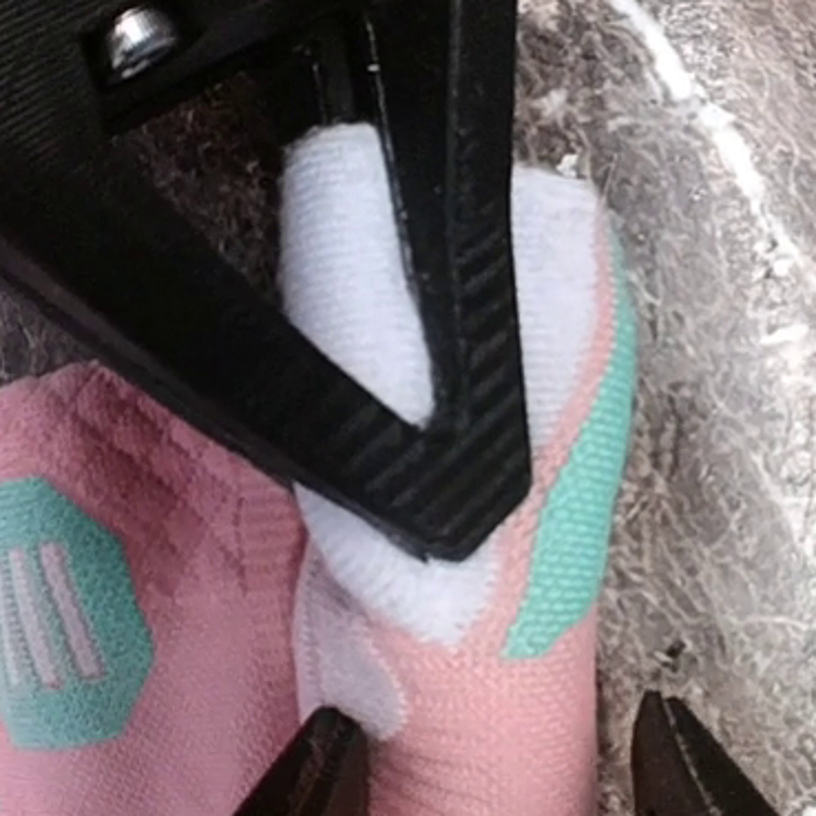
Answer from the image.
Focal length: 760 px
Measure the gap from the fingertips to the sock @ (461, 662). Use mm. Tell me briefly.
The straight-line distance between the gripper tips and the sock @ (461, 662) is 20 millimeters.
